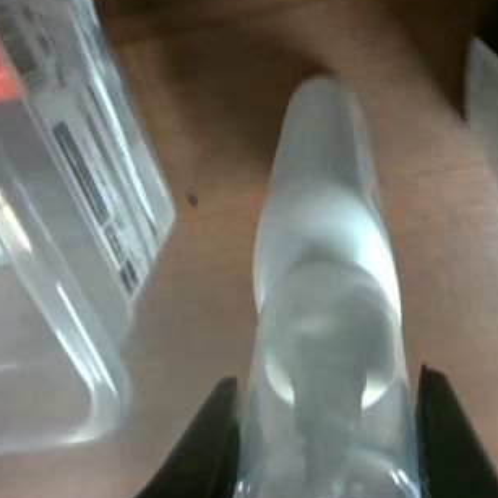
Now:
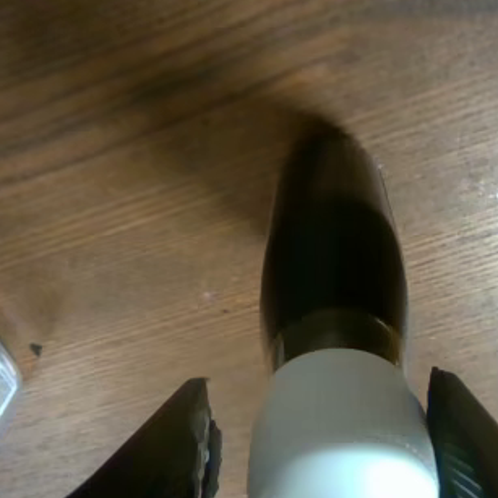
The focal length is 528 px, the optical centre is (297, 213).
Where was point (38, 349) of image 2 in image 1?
[194, 201]
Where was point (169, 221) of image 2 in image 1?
[350, 81]
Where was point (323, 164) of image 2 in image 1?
out of view
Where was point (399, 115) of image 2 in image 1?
out of view
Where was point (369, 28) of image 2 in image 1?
out of view
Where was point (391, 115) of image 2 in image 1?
out of view
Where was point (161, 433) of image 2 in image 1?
on the gripper
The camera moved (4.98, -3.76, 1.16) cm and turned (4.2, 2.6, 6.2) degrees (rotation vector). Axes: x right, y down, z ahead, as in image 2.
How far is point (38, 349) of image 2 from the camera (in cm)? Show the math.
Same point in image 1: (194, 201)
Lens distortion: small
With the camera's turn undone = (194, 201) rotated by (-4.2, -2.6, -6.2) degrees = (170, 252)
Parallax in x = 170 - 38 = 132 px
Pixels from centre = 170 - 297 = -127 px
Depth = (focal length · move right - pixels from centre · move ahead) / parallax = (528 · 4.98 - (-127) · 1.16) / 132 = (2629.44 - (-147.32)) / 132 = 2776.76 / 132 = 21.0 cm
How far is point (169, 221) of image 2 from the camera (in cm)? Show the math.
Same point in image 1: (350, 81)
Lens distortion: small
With the camera's turn undone = (350, 81) rotated by (-4.2, -2.6, -6.2) degrees = (313, 118)
Parallax in x = 313 - 169 = 144 px
Pixels from centre = 313 - 297 = 16 px
Depth = (focal length · move right - pixels from centre · move ahead) / parallax = (528 · 4.98 - 16 · 1.16) / 144 = (2629.44 - 18.56) / 144 = 2610.88 / 144 = 18.1 cm
